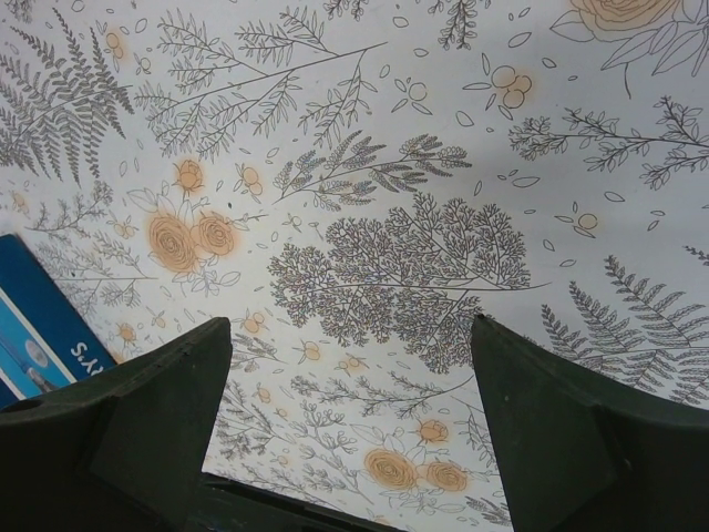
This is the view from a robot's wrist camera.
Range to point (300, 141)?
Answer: 0.227m
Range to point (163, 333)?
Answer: 0.344m
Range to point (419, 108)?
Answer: 0.197m
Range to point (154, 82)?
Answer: 0.246m
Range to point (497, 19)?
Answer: 0.171m
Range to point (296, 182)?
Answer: 0.238m
